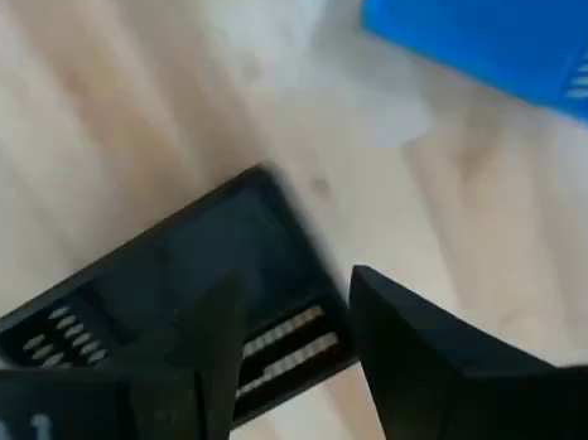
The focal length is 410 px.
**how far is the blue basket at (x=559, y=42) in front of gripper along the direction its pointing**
~151 mm

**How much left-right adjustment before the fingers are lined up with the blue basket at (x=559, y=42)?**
right 159 mm

